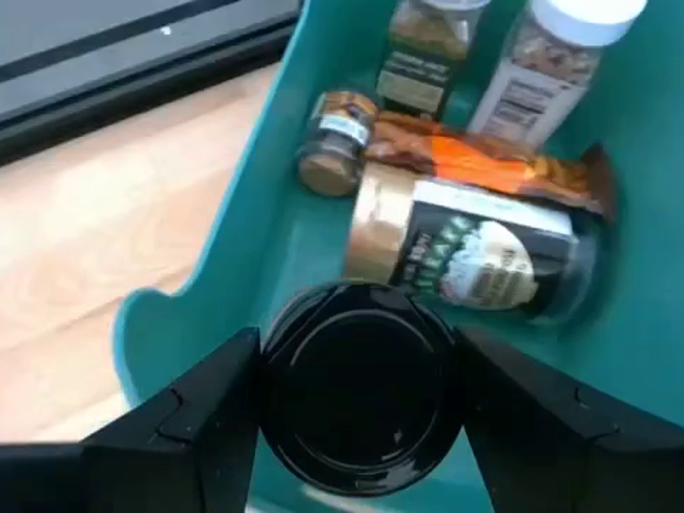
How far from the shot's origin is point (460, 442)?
0.22 meters

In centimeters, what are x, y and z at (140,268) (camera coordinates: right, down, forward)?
(-11.2, 0.7, 24.7)

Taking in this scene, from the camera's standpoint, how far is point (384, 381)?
0.287 ft

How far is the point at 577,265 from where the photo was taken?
0.21 metres

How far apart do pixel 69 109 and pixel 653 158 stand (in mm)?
311

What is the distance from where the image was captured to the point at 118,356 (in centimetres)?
10.7

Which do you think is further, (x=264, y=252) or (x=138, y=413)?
(x=264, y=252)

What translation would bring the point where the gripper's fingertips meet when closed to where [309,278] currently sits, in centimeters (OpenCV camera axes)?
(-2.0, -0.8, 13.8)

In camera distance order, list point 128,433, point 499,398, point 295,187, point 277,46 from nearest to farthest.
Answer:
1. point 128,433
2. point 499,398
3. point 295,187
4. point 277,46

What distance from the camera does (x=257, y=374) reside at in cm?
8.9

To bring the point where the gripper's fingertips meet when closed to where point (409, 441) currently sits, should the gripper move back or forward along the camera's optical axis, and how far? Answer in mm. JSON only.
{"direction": "back", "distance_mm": 22}

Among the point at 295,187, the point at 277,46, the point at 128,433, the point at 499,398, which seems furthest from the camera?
the point at 277,46

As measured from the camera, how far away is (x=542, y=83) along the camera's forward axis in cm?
22.5

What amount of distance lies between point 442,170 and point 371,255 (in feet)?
0.20

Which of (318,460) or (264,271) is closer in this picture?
(318,460)

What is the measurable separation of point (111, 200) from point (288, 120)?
0.396ft

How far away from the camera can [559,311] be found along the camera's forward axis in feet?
0.71

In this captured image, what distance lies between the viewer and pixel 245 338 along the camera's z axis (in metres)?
0.10

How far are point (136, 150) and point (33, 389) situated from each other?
0.15 metres

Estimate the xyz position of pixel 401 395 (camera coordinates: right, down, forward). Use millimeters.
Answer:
(11, 26, 88)

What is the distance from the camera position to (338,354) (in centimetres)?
8.7

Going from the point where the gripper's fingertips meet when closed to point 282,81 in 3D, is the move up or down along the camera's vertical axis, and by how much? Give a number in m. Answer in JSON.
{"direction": "up", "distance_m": 0.099}

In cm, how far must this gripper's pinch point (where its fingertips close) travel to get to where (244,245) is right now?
10.7

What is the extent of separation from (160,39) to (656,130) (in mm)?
1572

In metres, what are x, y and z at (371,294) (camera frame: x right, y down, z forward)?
(0.005, 0.007, 0.090)

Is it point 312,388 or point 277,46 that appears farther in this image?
point 277,46

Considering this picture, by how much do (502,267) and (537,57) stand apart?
98 millimetres
